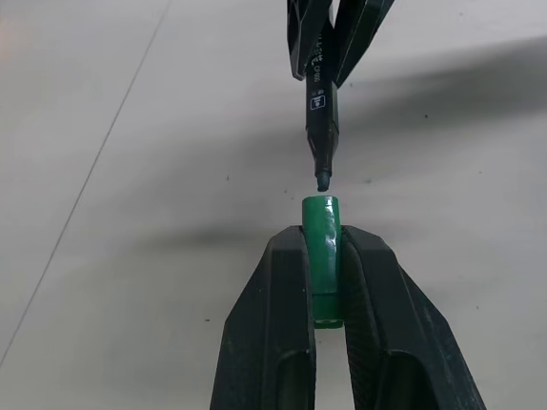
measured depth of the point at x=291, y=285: 70mm
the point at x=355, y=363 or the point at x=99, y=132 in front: The point at x=355, y=363
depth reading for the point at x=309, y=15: 125mm
